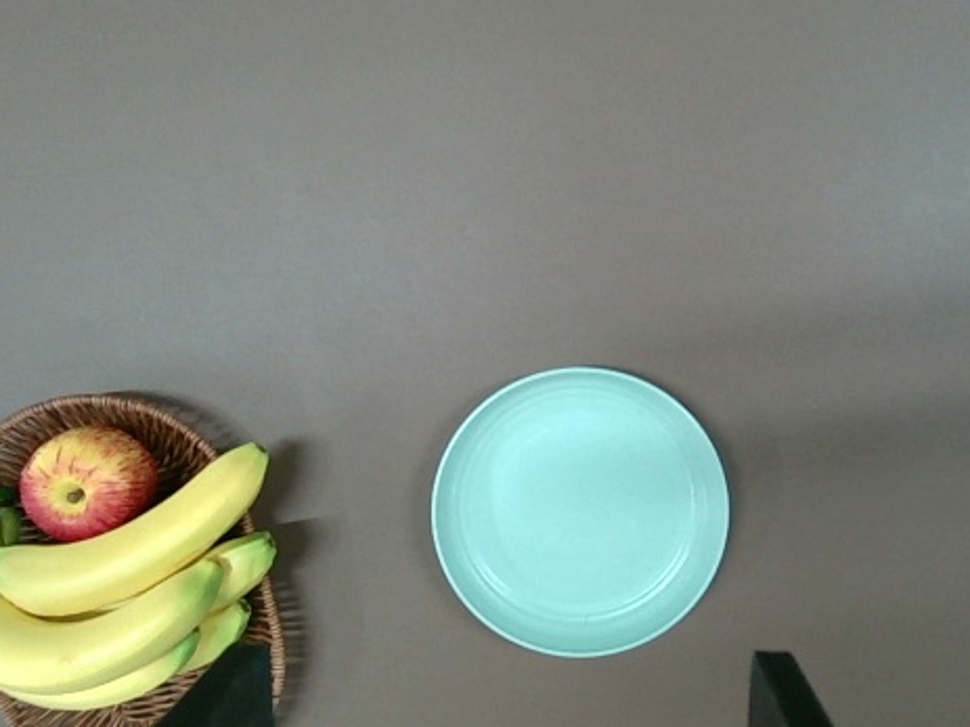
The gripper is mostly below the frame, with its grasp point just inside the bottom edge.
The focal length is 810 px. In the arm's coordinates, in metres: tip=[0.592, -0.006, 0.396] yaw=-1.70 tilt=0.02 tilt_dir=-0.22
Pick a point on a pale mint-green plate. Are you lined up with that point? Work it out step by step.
Pale mint-green plate: at (583, 495)
Where the gripper would land: (549, 442)
Offset right in the image ≈ 0.023 m
Offset up in the image ≈ -0.037 m
Image right, in the arm's axes = (cos(yaw), sin(yaw)) = (cos(-1.70), sin(-1.70)) = (-0.129, -0.992)
Image up, in the arm's axes = (-sin(yaw), cos(yaw)) = (0.992, -0.129)
Move = offset right · image right + offset up · image up = 0.023 · (-0.129, -0.992) + (-0.037) · (0.992, -0.129) = (-0.040, -0.018) m
New position = tip + move = (0.592, -0.006) + (-0.040, -0.018) = (0.552, -0.024) m
Length of the move = √((-0.040)² + (-0.018)²) = 0.044 m
Lined up (within 0.02 m)? 0.044 ≥ 0.02, so no
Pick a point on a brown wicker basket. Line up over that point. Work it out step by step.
Brown wicker basket: at (177, 445)
Where the gripper would land: (549, 442)
Offset right in the image ≈ -0.246 m
Offset up in the image ≈ 0.005 m
Image right, in the arm's axes = (cos(yaw), sin(yaw)) = (cos(-1.70), sin(-1.70)) = (-0.129, -0.992)
Image up, in the arm's axes = (-sin(yaw), cos(yaw)) = (0.992, -0.129)
Move = offset right · image right + offset up · image up = -0.246 · (-0.129, -0.992) + 0.005 · (0.992, -0.129) = (0.037, 0.243) m
New position = tip + move = (0.592, -0.006) + (0.037, 0.243) = (0.629, 0.237) m
Length of the move = √(0.037² + 0.243²) = 0.246 m
Lined up to begin with (within 0.02 m)? 0.246 ≥ 0.02, so no
